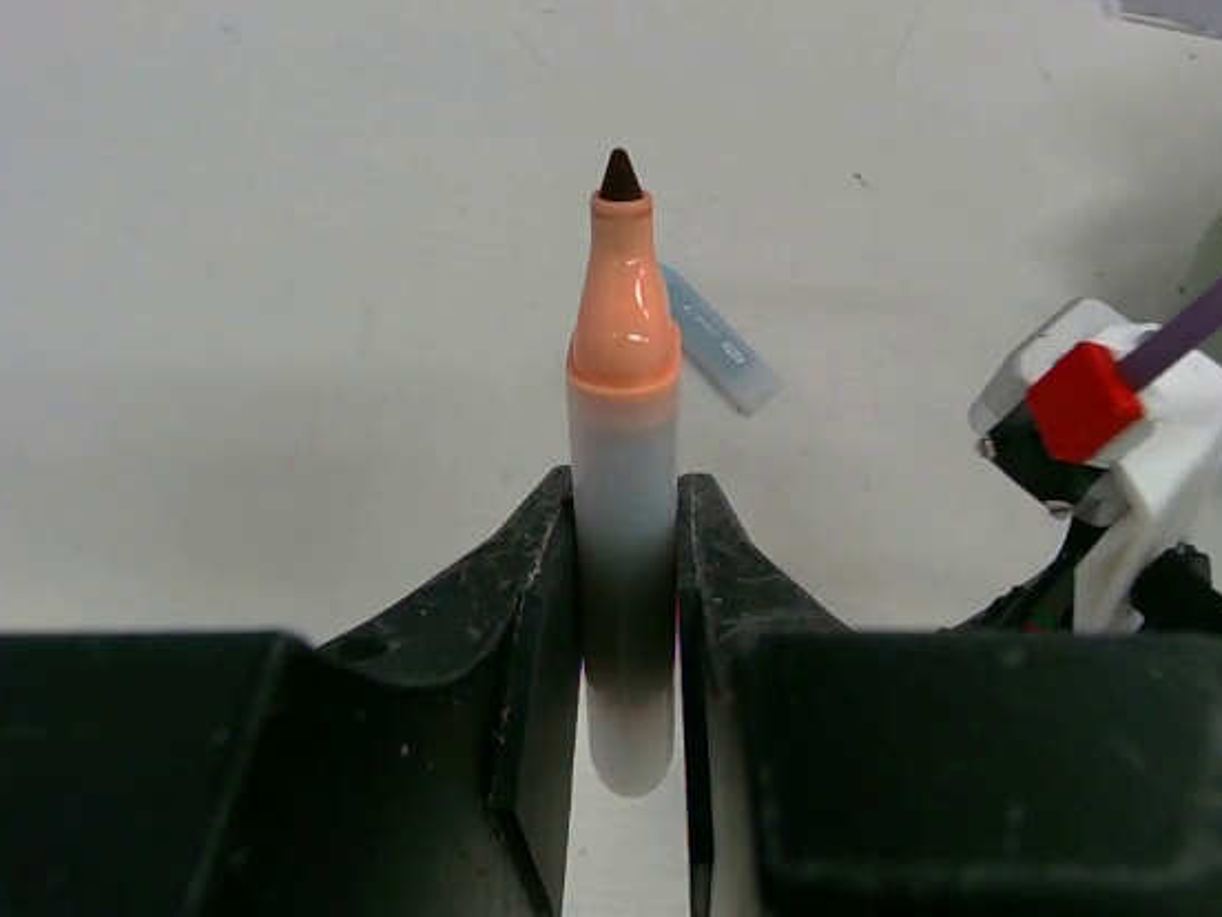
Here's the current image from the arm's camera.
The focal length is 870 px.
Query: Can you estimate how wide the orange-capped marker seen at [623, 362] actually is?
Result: 0.5 inches.
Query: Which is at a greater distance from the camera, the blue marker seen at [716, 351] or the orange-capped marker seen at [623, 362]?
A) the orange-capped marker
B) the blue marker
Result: B
